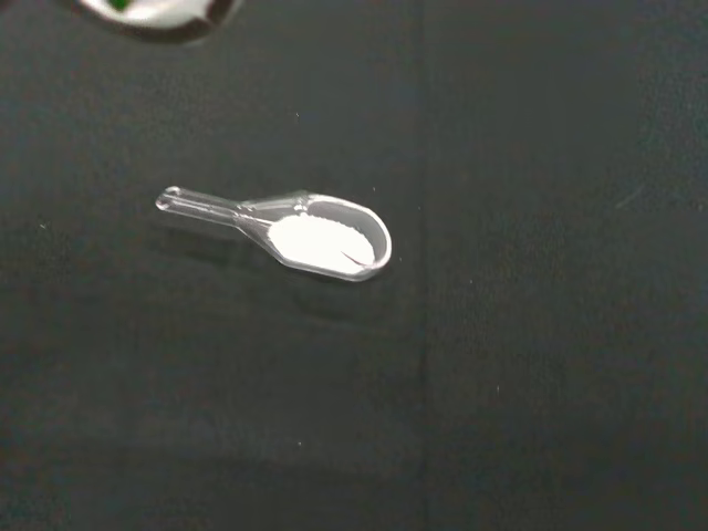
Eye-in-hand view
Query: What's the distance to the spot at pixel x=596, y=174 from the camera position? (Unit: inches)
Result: About 15.8 in.
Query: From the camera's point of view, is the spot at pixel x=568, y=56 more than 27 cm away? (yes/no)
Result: Yes
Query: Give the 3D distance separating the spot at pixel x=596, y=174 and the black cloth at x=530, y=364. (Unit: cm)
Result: approx 14.2 cm
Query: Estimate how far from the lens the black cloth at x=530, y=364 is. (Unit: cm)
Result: That's 32.2 cm.
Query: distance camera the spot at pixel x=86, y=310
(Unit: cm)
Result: Roughly 28.1 cm.
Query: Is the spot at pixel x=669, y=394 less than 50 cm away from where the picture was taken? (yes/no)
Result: Yes
